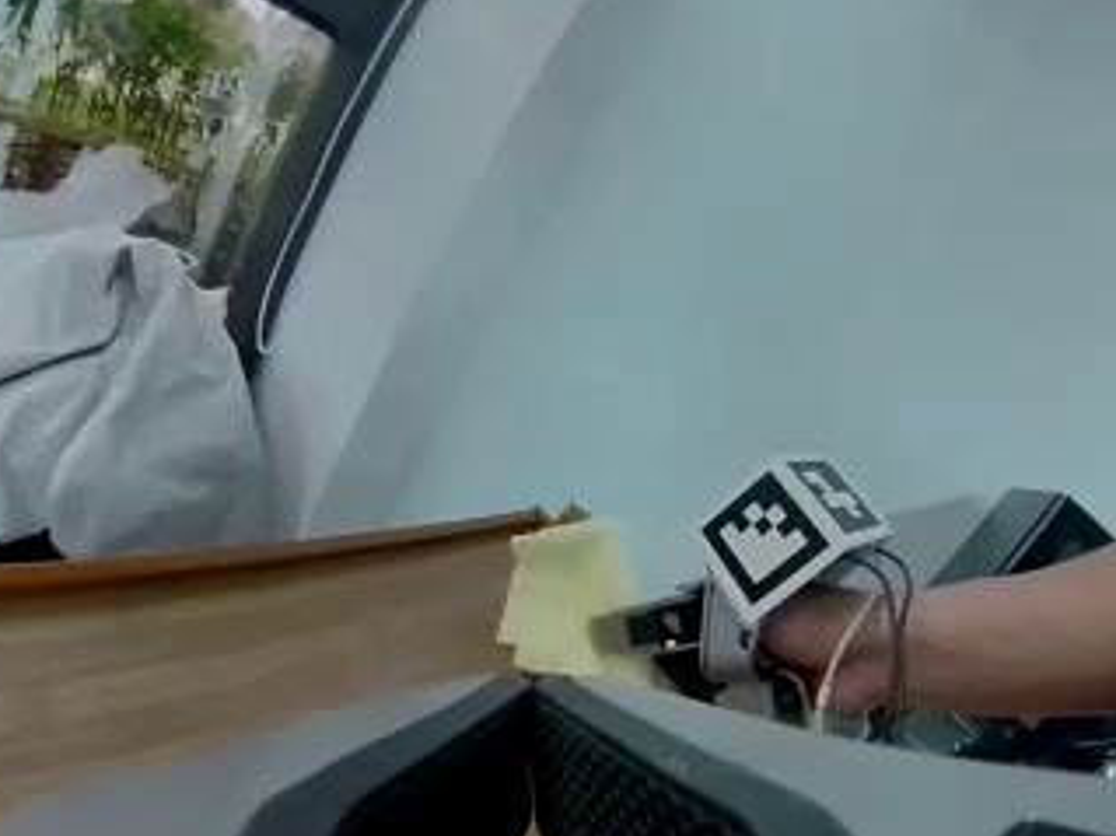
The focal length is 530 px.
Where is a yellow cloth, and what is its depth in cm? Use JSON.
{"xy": [571, 575], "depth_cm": 37.5}
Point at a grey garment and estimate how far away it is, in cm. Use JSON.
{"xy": [36, 383], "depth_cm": 36.8}
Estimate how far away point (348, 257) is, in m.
0.54
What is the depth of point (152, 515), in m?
0.38
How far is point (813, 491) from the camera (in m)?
0.25
